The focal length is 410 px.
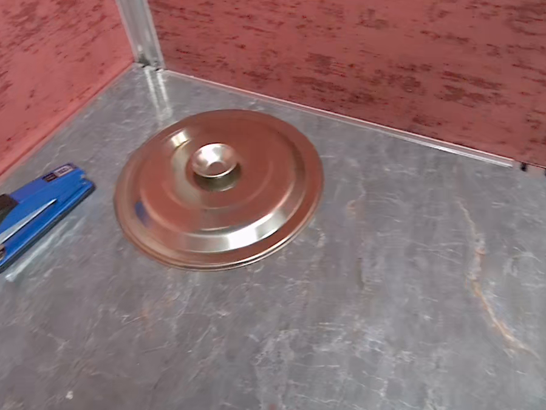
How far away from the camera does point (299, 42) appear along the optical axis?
64.0 centimetres

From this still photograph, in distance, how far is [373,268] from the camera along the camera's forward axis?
1.437ft

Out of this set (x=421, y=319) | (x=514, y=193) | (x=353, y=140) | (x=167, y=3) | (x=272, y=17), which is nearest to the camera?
(x=421, y=319)

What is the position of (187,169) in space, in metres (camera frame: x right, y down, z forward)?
(-0.108, -0.041, 0.525)

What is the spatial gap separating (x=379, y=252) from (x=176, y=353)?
0.773 feet

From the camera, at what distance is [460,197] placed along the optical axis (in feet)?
1.62

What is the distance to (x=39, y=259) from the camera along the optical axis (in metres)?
0.47

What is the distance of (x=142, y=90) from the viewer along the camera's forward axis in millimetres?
683

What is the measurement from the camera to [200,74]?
778 millimetres

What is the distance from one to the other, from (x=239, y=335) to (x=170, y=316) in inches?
2.94

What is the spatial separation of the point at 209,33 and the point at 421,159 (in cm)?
40.6

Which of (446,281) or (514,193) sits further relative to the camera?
(514,193)

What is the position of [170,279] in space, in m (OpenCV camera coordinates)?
(-0.111, 0.077, 0.445)

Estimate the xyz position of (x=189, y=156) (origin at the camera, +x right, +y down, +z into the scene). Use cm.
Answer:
(-10.9, -5.8, 54.4)

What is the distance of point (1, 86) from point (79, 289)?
1.015 feet

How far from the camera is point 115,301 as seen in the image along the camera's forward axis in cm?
43.3

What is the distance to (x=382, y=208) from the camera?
491 millimetres

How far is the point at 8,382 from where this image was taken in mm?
383

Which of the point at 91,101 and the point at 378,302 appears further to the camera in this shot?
the point at 91,101

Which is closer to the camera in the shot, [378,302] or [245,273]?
[378,302]

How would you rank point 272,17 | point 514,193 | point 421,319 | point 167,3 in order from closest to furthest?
point 421,319
point 514,193
point 272,17
point 167,3

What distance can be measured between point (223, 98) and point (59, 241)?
12.28 inches

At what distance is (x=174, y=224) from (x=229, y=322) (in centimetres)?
13.3
